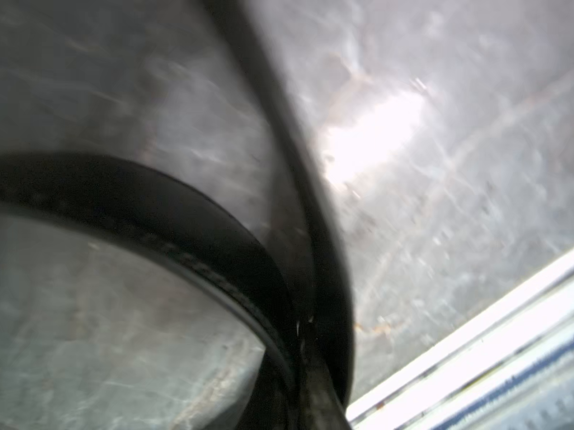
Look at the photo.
Prompt: Would you say pixel column 276, row 96 is behind pixel column 225, row 348, depth-wise, from the camera's view?
Response: No

Prompt: Work out how far pixel column 162, row 276 is from the camera's viewpoint. Answer in centimetres. Round it.
Response: 9

Prompt: How far is pixel column 266, row 331 from me, looking through this camera? Answer in centimetres. Round it.
Response: 8

